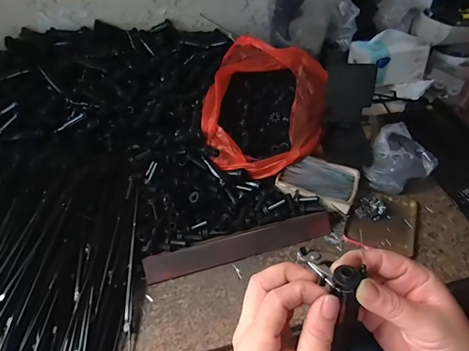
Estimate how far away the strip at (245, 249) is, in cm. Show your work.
Opposite edges: (143, 272), (329, 220)
Physical span ≈ 29.1 cm
Span in pixels = √((329 − 143)² + (272 − 220)²) = 193 px
Focal length ≈ 340 px
Depth = focal length × physical span ÷ span in pixels = 340 × 29.1 ÷ 193 = 51.3 cm
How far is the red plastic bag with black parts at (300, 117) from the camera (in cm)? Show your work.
Opposite edges: (256, 38), (256, 179)
Physical span ≈ 24.8 cm
Span in pixels = 179 − 38 = 141 px
Depth = focal length × physical span ÷ span in pixels = 340 × 24.8 ÷ 141 = 59.8 cm
